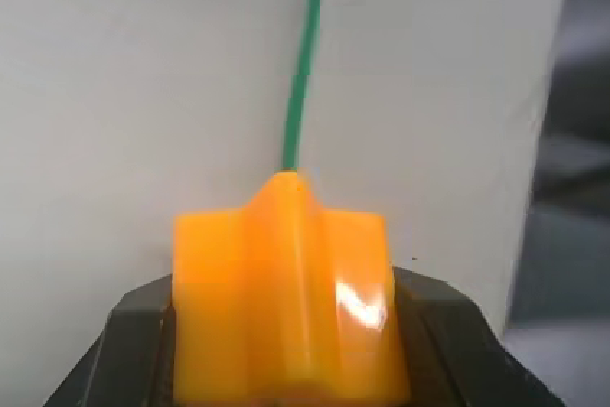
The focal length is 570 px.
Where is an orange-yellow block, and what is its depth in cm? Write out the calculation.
Pixel: (283, 279)
Endpoints: (173, 303), (392, 299)
Size in the image = sqrt((392 - 173)^2 + (303 - 299)^2) = 219 px
Real size ≈ 3.2 cm
Depth = focal length * real size / size in the image = 570 * 3.2 / 219 = 8.3 cm
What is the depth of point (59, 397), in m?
0.067
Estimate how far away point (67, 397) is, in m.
0.067
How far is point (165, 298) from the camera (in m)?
0.082
